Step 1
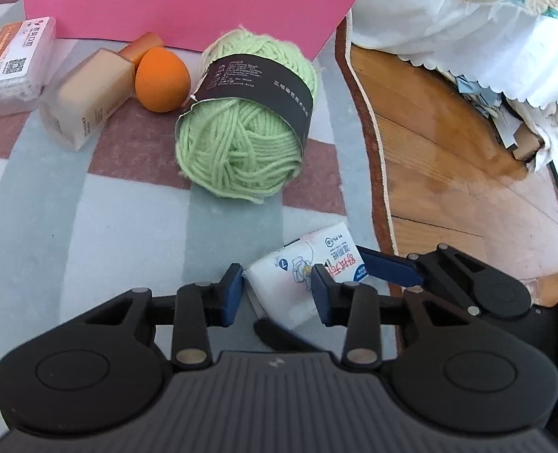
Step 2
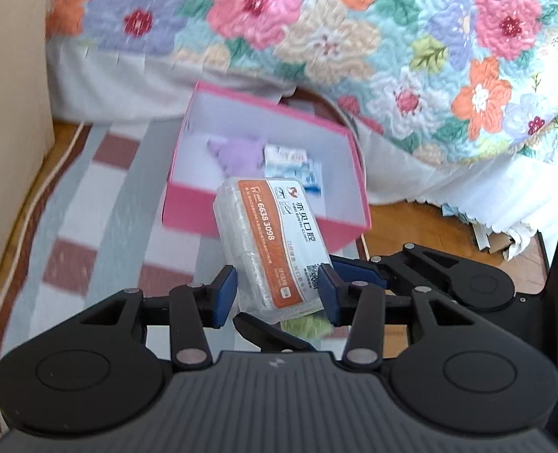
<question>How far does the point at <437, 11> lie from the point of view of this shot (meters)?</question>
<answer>0.273</answer>
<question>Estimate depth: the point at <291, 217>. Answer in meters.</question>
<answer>0.163</answer>
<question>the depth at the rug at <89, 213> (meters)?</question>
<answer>0.337</answer>
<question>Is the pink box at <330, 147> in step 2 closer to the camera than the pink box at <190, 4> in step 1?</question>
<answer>No</answer>
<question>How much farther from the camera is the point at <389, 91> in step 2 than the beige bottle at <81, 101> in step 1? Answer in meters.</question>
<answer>0.280</answer>
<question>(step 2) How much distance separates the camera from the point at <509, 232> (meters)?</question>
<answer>0.714</answer>
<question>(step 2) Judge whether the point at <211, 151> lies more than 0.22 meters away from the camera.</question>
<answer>Yes</answer>
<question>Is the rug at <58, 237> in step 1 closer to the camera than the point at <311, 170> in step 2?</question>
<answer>Yes</answer>
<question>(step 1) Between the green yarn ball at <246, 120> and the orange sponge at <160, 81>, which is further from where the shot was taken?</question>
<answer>orange sponge</answer>
